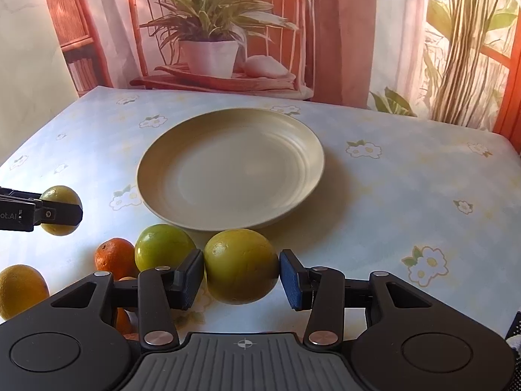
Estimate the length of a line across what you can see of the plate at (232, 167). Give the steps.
Physical span ≈ 19.3 cm
Edge pixels: (137, 178), (324, 159)
Span in pixels = √((324 - 137)² + (178 - 159)²) = 188 px
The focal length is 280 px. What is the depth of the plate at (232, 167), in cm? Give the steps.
Depth = focal length × physical span / span in pixels = 280 × 19.3 / 188 = 28.7 cm
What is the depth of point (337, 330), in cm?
6.0
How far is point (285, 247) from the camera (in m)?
0.232
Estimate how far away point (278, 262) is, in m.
0.137
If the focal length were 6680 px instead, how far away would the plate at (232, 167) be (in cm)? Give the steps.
Depth = focal length × physical span / span in pixels = 6680 × 19.3 / 188 = 685.8 cm
